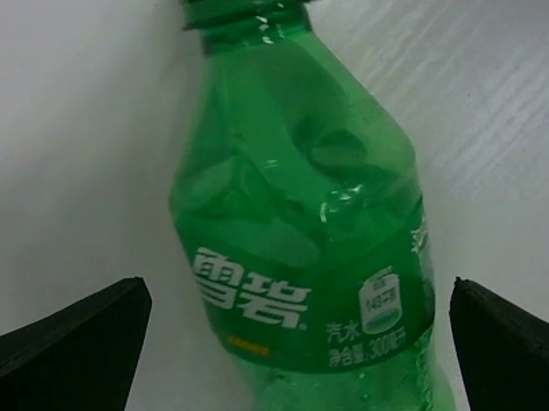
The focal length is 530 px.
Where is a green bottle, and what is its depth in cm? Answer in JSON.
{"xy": [300, 213], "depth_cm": 12.0}
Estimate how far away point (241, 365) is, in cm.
14.4
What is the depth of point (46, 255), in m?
0.17
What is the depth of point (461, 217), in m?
0.18
